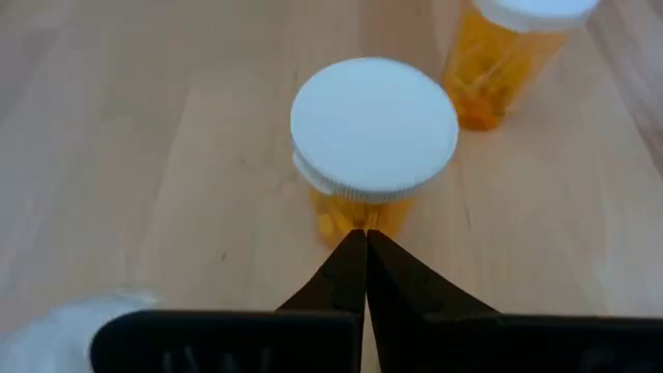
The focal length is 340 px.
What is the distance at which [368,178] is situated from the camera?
0.273 ft

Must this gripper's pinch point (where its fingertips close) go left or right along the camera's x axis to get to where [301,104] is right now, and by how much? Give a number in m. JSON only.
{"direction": "left", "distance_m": 0.019}

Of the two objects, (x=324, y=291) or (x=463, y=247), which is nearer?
(x=324, y=291)

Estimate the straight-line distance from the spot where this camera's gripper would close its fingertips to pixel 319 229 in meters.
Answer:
0.037

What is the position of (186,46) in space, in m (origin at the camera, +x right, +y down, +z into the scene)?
(-0.090, -0.088, 0.204)

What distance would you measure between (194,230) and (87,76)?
0.408ft

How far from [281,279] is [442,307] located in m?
0.087

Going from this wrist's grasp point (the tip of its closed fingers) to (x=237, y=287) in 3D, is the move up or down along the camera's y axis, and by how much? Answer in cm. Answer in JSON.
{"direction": "down", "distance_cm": 2.0}

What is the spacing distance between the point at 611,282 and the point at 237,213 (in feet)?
0.528

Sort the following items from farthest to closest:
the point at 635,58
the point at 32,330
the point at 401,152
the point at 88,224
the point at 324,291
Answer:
the point at 635,58 > the point at 88,224 > the point at 32,330 > the point at 401,152 > the point at 324,291

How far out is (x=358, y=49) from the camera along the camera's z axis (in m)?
0.205

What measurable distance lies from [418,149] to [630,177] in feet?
0.476

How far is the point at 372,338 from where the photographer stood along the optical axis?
0.408 ft

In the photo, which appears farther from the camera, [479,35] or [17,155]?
[17,155]

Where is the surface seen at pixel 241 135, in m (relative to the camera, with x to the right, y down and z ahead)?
(-0.047, -0.028, 0.171)

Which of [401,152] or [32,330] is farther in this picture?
[32,330]

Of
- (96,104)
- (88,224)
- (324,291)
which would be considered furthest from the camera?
(96,104)

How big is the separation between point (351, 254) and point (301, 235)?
0.062 meters

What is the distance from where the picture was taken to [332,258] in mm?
83

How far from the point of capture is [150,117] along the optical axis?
0.176 meters

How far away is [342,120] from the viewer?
90mm

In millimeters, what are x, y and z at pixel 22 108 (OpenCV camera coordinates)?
(-168, -44, 178)

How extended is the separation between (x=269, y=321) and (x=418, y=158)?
0.205 feet

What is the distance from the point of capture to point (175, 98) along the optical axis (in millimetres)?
182

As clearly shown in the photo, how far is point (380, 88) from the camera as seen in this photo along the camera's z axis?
3.71 inches

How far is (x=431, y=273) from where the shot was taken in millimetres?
76

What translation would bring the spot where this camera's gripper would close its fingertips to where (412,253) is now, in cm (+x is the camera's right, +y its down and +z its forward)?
(2.3, 0.8, 3.3)
